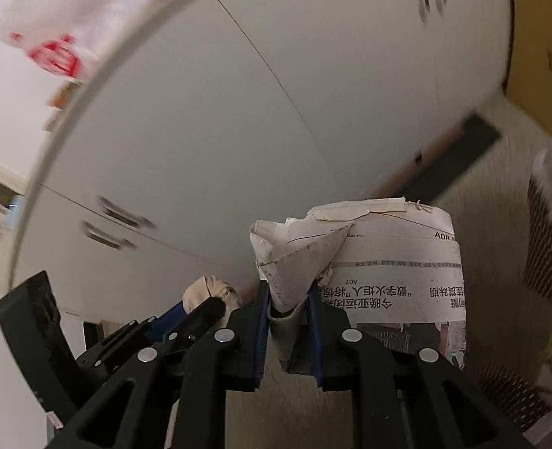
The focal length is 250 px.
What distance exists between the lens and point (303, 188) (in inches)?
22.63

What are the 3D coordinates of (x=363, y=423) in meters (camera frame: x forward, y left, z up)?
(0.042, -0.020, -0.046)

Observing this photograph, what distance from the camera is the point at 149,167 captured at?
0.360 m

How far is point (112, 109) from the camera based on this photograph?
0.858ft

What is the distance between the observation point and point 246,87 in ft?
1.102

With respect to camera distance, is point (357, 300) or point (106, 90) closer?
point (357, 300)

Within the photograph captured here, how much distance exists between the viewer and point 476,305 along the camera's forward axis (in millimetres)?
517

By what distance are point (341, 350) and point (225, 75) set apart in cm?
35.5

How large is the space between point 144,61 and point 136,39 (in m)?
0.034

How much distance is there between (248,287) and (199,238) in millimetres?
366

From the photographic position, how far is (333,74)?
37.4cm

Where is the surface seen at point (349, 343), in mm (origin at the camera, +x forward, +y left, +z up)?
(72, -23, -38)

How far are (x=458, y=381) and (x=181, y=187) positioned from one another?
0.446 metres

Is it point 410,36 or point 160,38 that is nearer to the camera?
point 160,38

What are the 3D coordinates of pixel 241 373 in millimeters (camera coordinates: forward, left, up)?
(67, 11, -45)

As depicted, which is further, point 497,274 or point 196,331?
point 497,274

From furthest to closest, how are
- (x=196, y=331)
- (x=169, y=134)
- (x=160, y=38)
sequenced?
(x=169, y=134), (x=160, y=38), (x=196, y=331)

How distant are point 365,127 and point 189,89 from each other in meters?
0.383

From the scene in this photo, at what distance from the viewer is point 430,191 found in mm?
698

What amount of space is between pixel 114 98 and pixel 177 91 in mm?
91

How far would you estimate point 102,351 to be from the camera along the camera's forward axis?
14.7cm

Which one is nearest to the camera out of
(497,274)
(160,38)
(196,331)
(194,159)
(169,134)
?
(196,331)

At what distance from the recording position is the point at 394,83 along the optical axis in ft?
1.432
